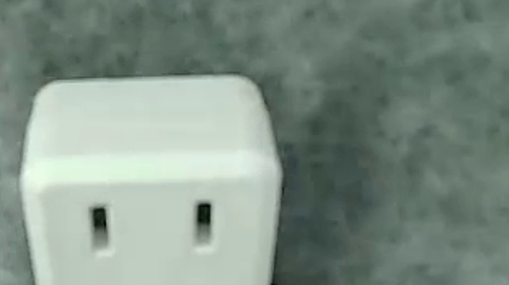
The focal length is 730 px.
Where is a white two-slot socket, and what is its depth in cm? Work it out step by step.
Position in the image: (150, 173)
Edge pixels: (31, 252), (272, 243)
Size in pixels = sqrt((272 - 31)**2 + (252 - 243)**2) = 241 px
True size ~ 2.9 cm
Depth = focal length * true size / size in pixels = 730 * 2.9 / 241 = 8.8 cm
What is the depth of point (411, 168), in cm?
10.2
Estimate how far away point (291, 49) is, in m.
0.093
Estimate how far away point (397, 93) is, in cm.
9.6
